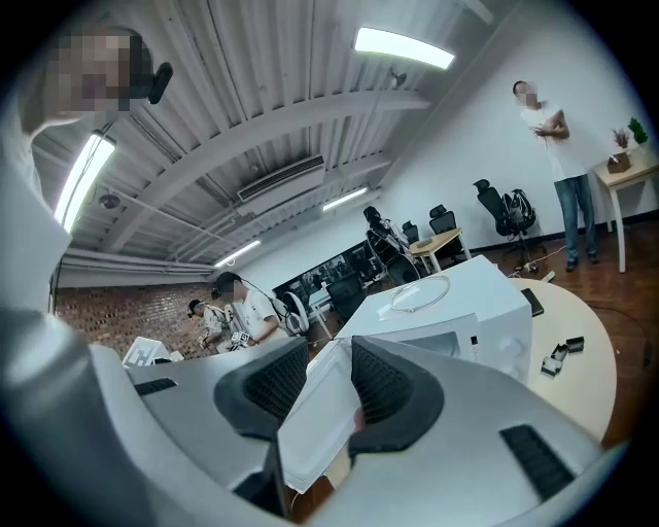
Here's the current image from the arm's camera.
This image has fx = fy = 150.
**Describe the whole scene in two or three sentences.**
A wide-angle view shows a room with a ribbed white ceiling, long bright lights, a brick wall and a dark wooden floor. Two black gripper fingers are in front of a boxy white object by a pale round table, with office chairs and desks farther back. Several people are around the room, including one standing on the right in a white top and blue jeans.

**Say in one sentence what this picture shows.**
A gripper with black fingers is at work beside a round table in an office-like room where several people are sitting or standing.

**Which sits in front relative to the camera, the surface at 385,154 or the microwave near 453,309?**
The microwave near 453,309

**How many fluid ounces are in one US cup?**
8 fluid ounces

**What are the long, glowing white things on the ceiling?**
Ceiling lights

